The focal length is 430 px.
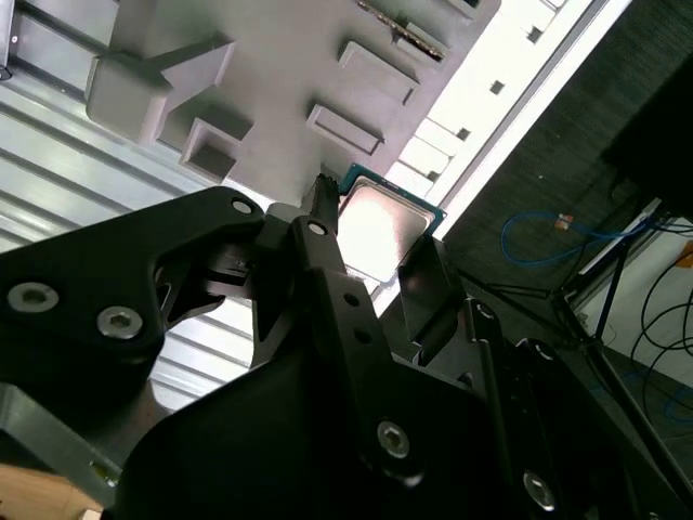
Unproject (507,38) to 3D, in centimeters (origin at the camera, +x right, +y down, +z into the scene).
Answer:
(11.2, -15.1, 29.4)

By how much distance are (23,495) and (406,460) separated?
1.065m

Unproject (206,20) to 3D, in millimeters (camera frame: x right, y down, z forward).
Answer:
(-94, -159, 286)

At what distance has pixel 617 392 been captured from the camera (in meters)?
1.004

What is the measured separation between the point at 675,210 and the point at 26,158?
122.6cm

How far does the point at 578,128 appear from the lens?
45.20 inches

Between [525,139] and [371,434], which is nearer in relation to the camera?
[371,434]

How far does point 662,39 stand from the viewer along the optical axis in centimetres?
102.6

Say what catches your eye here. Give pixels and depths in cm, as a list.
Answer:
- cpu (381, 222): 14.8 cm

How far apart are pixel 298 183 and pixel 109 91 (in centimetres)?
18.1

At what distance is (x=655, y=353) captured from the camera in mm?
1398

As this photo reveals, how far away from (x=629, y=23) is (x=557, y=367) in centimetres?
123.9

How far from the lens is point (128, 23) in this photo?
0.289 metres

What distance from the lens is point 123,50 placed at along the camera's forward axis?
0.979 ft

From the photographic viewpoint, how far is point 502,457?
72 millimetres

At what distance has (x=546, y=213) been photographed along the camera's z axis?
4.223 feet

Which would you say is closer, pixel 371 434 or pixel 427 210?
pixel 371 434

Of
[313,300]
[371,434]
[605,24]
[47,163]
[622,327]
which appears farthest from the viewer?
[622,327]
